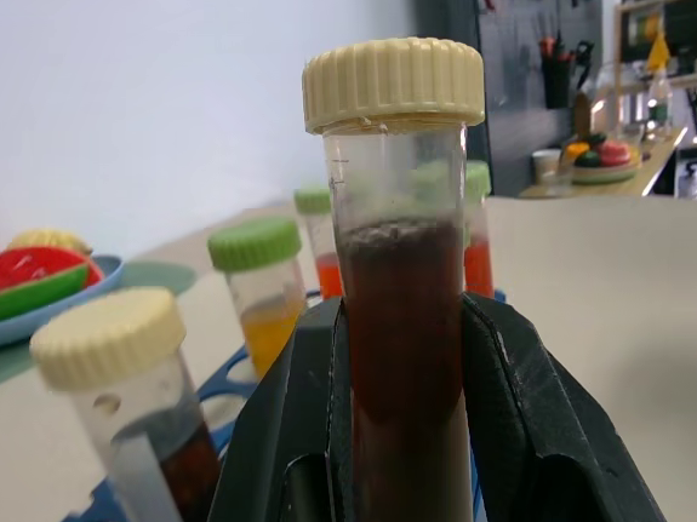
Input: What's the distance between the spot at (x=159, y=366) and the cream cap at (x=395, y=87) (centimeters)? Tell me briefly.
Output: Looks like 9.5cm.
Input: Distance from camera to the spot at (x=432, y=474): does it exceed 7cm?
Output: yes
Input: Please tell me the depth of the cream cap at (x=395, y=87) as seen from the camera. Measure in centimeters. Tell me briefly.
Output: About 7.6cm.
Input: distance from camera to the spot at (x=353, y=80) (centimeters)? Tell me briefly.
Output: Depth: 7.7cm.
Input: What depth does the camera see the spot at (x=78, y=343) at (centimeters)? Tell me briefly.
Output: Maybe 11.6cm.
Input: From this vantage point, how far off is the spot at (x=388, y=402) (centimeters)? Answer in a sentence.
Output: I'd estimate 8.9cm.
